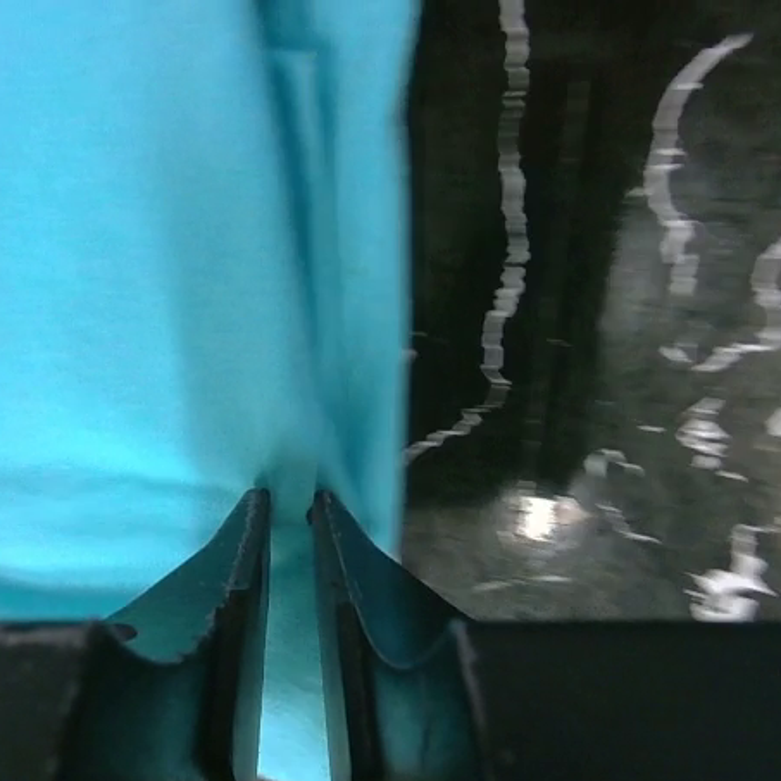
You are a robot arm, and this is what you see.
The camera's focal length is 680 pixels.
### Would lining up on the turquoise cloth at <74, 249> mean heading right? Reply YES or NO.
NO

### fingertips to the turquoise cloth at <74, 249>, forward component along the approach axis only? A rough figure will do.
3 cm

